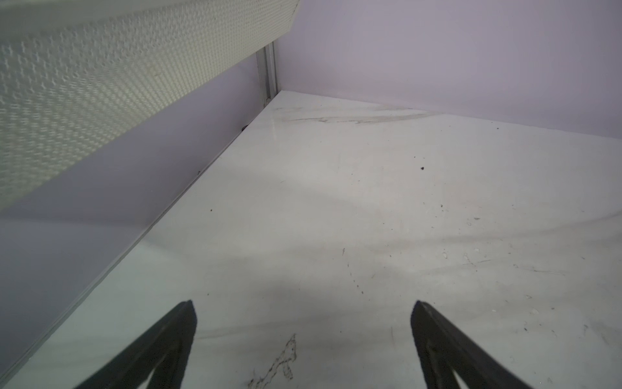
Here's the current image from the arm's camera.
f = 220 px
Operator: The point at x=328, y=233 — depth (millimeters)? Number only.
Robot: 228
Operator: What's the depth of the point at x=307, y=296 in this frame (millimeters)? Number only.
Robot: 187
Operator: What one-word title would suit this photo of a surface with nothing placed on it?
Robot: Emptiness
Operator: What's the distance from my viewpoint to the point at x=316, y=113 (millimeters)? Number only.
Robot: 399
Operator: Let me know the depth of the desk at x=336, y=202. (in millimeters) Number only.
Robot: 257
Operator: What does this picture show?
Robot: A gripper's two dark fingers point over a bare, scuffed white surface bordered by pale walls, with a textured whitish panel at the upper left.
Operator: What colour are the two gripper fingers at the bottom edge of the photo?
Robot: The two gripper fingers are black.
